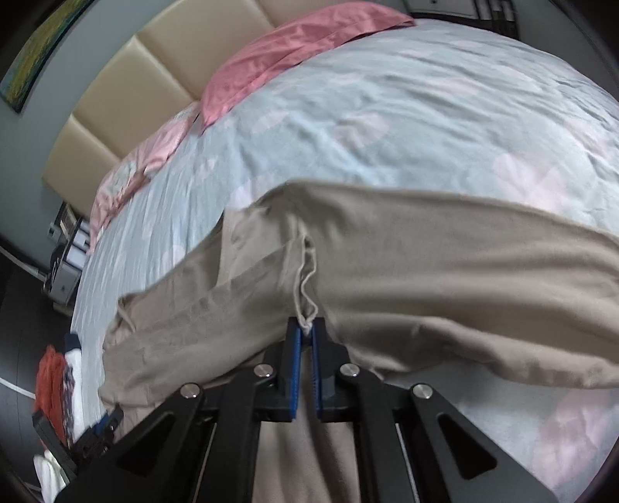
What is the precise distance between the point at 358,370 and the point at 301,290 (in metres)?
0.09

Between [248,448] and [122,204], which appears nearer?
[248,448]

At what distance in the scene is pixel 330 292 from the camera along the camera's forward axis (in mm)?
150

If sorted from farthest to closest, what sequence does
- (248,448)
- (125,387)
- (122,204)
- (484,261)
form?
1. (122,204)
2. (125,387)
3. (484,261)
4. (248,448)

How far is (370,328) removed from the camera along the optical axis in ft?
0.40

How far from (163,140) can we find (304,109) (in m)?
0.58

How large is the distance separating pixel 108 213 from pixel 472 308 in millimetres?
1081

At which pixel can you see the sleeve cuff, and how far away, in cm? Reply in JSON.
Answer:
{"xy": [305, 279], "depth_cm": 16.6}

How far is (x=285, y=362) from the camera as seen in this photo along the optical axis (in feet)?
0.27

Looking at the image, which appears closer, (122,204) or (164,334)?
(164,334)

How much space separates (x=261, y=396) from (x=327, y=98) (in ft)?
1.21

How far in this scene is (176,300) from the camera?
24.1 cm

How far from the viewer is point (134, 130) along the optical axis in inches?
29.19

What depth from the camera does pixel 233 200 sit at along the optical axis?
27.3cm

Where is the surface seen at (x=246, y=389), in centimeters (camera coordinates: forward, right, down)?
(6.6, -1.9, 4.1)

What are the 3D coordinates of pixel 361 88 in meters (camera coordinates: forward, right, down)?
(0.271, 0.079, -0.250)

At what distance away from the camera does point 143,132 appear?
774 millimetres

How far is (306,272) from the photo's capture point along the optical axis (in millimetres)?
170
